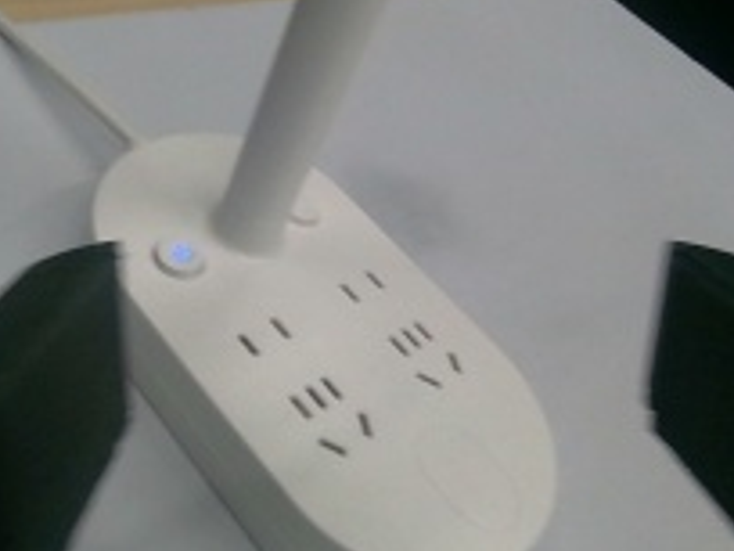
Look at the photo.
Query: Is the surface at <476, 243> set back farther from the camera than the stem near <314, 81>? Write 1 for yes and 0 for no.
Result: 1
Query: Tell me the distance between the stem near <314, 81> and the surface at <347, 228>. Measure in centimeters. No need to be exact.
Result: 8 centimeters
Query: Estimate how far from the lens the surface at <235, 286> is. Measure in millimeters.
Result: 238 millimeters
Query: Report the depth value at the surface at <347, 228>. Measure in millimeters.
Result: 277 millimeters
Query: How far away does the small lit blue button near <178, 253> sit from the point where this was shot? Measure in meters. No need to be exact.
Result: 0.23 meters
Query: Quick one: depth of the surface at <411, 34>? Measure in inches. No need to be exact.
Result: 18 inches
